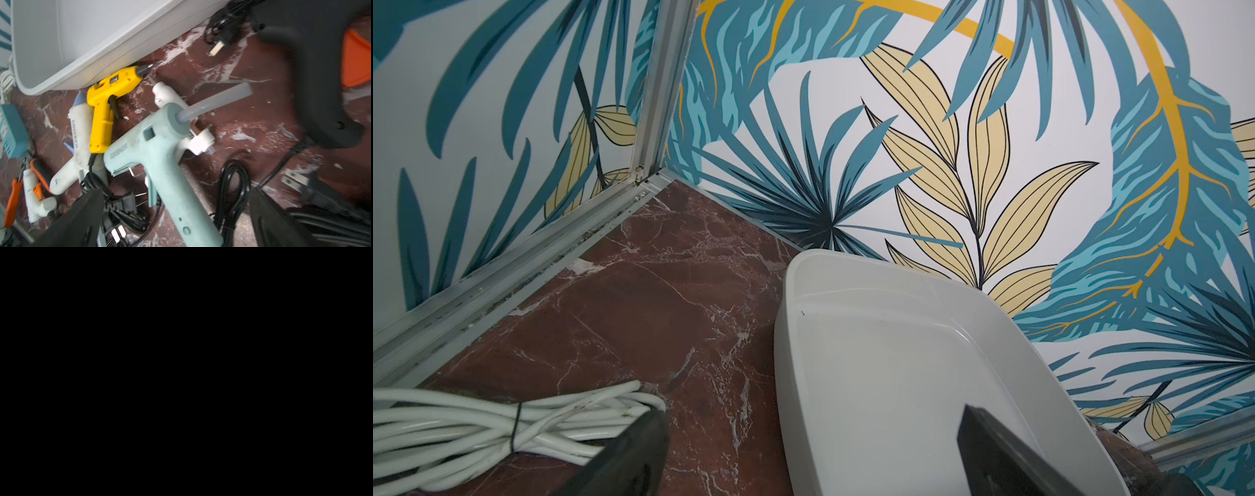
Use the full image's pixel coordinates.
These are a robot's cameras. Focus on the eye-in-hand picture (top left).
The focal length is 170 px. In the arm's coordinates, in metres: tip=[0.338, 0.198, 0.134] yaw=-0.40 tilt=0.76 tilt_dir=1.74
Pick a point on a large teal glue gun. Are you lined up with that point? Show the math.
Large teal glue gun: at (159, 140)
Where the gripper would land, going straight down: (221, 162)
Offset right in the image ≈ -0.051 m
Offset up in the image ≈ 0.025 m
Image right, in the arm's axes = (cos(yaw), sin(yaw)) = (cos(-0.40), sin(-0.40)) = (0.921, -0.389)
Image up, in the arm's axes = (-sin(yaw), cos(yaw)) = (0.389, 0.921)
Move = offset right × image right + offset up × image up = -0.051 × (0.921, -0.389) + 0.025 × (0.389, 0.921) = (-0.037, 0.043) m
Goal = tip + move = (0.338, 0.198) + (-0.037, 0.043) = (0.301, 0.241) m
Length of the move = √((-0.037)² + 0.043²) = 0.057 m
Lined up (within 0.02 m)? 0.057 ≥ 0.02, so no
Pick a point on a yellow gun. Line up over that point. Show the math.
Yellow gun: at (106, 99)
Where the gripper would land, going straight down: (221, 162)
Offset right in the image ≈ -0.177 m
Offset up in the image ≈ 0.079 m
Image right, in the arm's axes = (cos(yaw), sin(yaw)) = (cos(-0.40), sin(-0.40)) = (0.921, -0.389)
Image up, in the arm's axes = (-sin(yaw), cos(yaw)) = (0.389, 0.921)
Move = offset right × image right + offset up × image up = -0.177 × (0.921, -0.389) + 0.079 × (0.389, 0.921) = (-0.132, 0.142) m
Goal = tip + move = (0.338, 0.198) + (-0.132, 0.142) = (0.206, 0.340) m
Length of the move = √((-0.132)² + 0.142²) = 0.194 m
Already lined up (within 0.02 m)? 0.194 ≥ 0.02, so no
